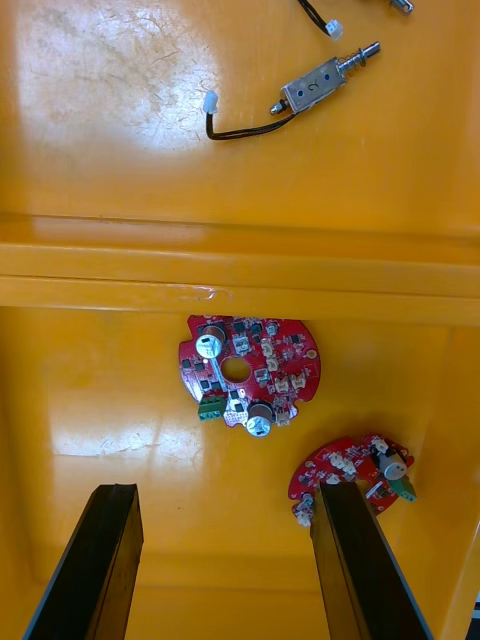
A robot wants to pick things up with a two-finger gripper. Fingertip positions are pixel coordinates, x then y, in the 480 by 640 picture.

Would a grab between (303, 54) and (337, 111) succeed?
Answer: Yes

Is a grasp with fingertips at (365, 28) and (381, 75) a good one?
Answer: Yes

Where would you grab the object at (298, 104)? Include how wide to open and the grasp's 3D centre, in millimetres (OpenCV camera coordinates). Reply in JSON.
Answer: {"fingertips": [[307, 49], [337, 117]], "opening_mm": 37, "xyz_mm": [49, -120, 206]}

